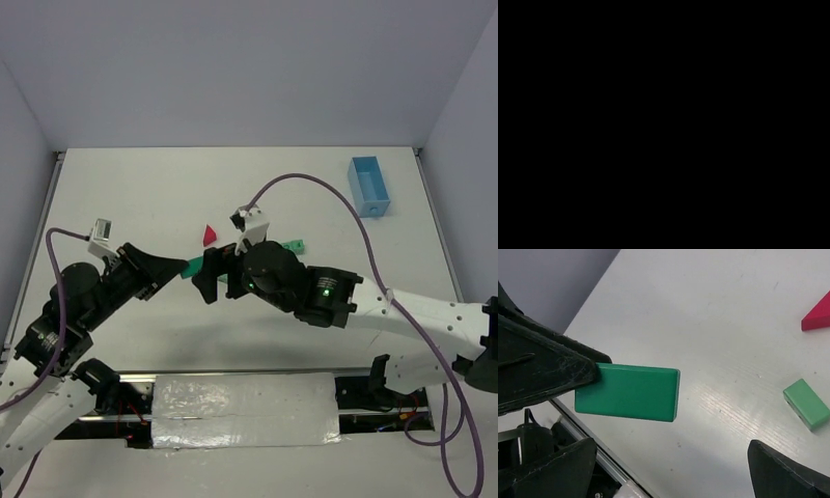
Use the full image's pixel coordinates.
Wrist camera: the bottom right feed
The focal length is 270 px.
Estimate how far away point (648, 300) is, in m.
0.525
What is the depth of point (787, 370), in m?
0.385
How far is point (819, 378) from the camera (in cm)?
36.6
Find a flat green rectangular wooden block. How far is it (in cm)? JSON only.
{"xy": [628, 392], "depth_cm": 15.3}
